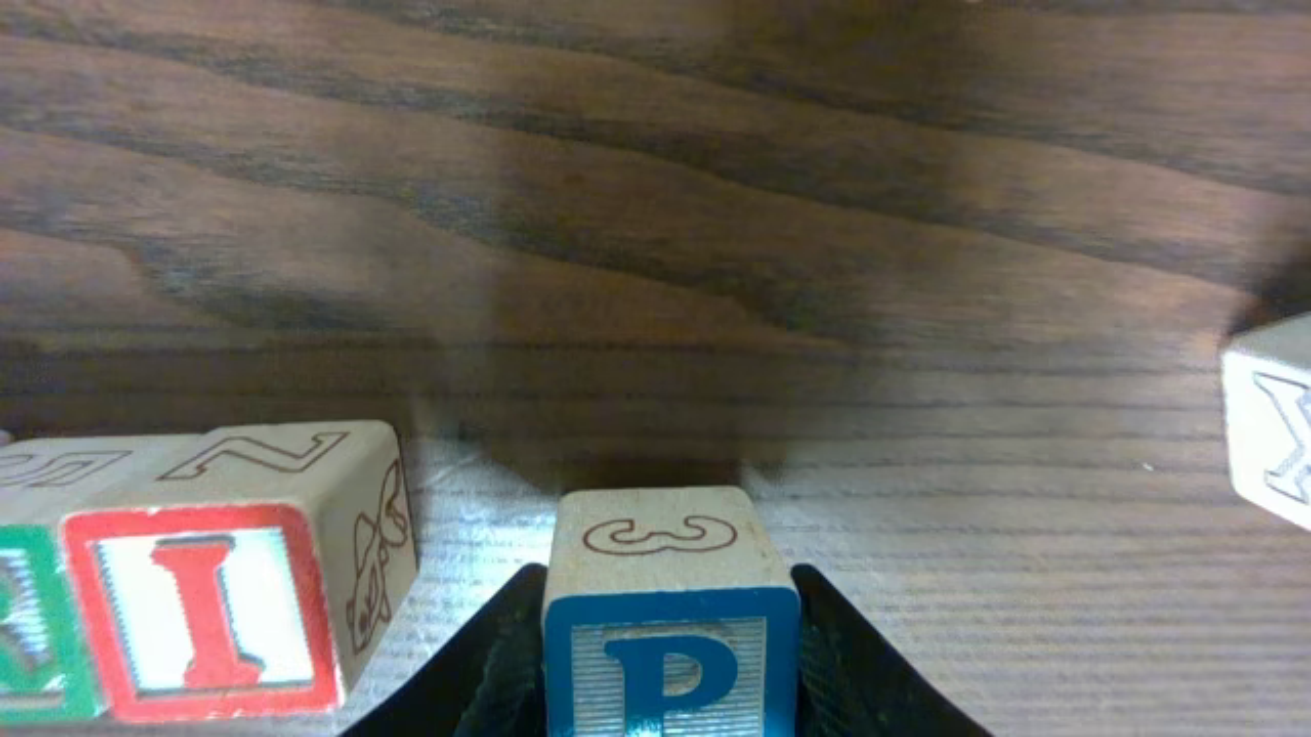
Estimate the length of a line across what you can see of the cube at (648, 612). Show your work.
Physical size: about 2.9 cm
Opposite edges: (543, 612), (799, 612)
Size in pixels = 799 - 543 = 256 px
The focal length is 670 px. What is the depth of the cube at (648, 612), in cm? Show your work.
Distance = focal length * physical size / size in pixels = 670 * 2.9 / 256 = 7.6 cm
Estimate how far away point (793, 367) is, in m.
0.107
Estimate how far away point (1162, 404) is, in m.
0.111
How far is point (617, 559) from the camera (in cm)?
8.2
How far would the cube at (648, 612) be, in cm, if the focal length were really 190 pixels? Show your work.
Distance = focal length * physical size / size in pixels = 190 * 2.9 / 256 = 2.2 cm
